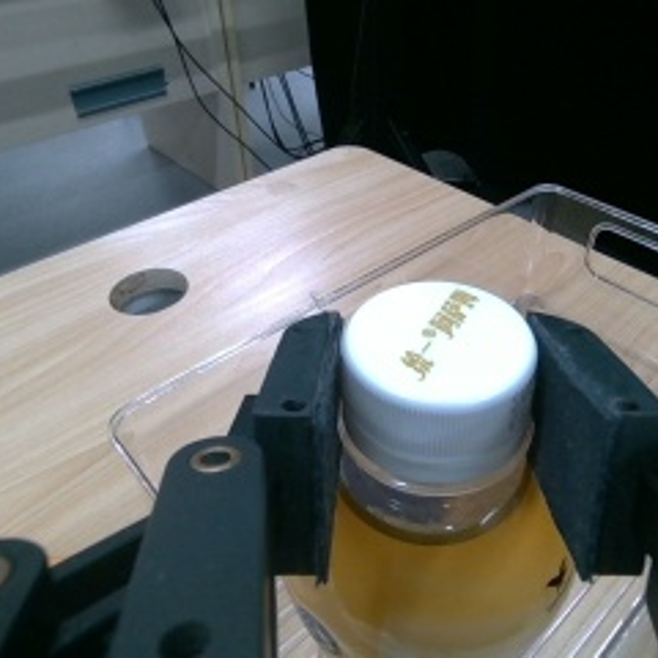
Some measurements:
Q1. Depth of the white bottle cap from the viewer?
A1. Its depth is about 83 millimeters.

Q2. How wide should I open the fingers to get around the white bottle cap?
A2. Best guess: 25 millimeters.

